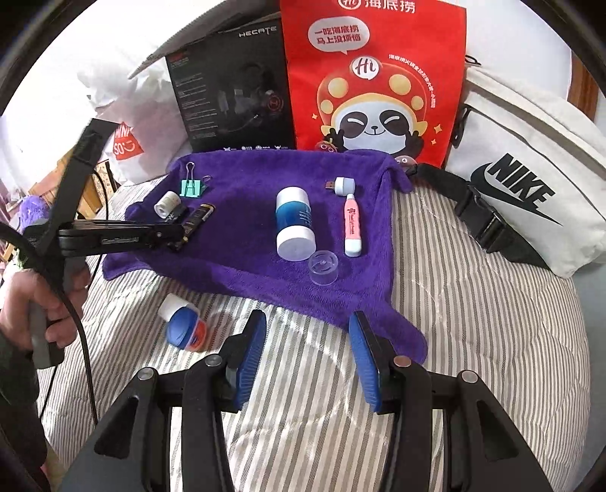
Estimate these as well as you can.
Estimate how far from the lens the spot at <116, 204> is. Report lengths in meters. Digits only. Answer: 0.359
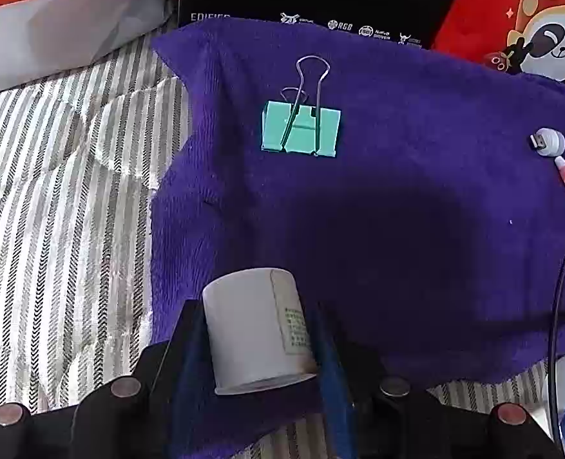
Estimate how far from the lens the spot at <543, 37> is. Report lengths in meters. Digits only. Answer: 0.257
